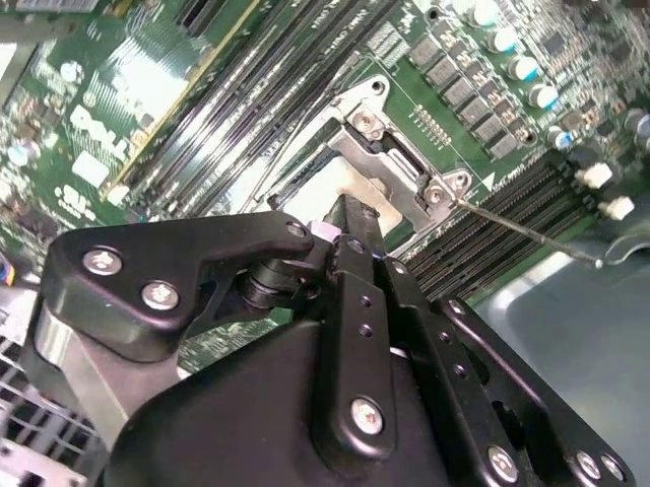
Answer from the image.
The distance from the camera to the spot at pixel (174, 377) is 2.7 in.
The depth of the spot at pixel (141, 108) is 6.7 in.
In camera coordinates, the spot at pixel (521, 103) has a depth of 6.5 in.
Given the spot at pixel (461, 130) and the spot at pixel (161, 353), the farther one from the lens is the spot at pixel (461, 130).
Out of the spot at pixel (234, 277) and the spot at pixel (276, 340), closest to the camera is the spot at pixel (276, 340).
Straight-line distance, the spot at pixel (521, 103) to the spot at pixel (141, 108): 6.3 in.
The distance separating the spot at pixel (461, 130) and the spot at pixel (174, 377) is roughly 6.0 in.
